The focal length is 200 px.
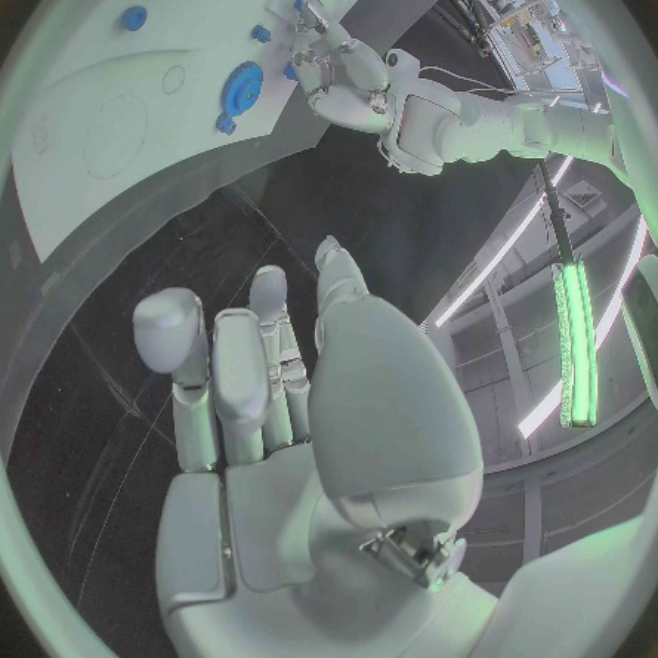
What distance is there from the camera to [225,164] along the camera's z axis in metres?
0.256

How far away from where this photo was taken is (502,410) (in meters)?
1.919

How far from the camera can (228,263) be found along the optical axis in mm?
729

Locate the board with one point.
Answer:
(85, 163)

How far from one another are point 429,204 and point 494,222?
21.53 inches

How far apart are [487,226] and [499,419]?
2057 millimetres

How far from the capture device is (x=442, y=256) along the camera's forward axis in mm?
1085

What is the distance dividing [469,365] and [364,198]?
2627mm

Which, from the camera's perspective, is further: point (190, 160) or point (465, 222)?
point (465, 222)

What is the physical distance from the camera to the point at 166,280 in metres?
0.562

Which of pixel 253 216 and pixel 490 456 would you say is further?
pixel 490 456

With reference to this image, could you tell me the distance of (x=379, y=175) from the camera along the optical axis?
849 millimetres

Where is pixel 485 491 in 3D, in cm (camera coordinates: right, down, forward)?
(136.0, 114.5, 120.6)

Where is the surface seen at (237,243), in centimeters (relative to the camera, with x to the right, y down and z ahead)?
(-38.4, -28.6, 75.7)

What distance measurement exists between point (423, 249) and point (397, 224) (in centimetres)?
21.9

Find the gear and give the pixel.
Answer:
[244, 82]

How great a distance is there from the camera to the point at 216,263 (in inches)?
27.43

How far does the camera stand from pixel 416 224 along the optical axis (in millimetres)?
980

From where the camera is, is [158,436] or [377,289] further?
[377,289]
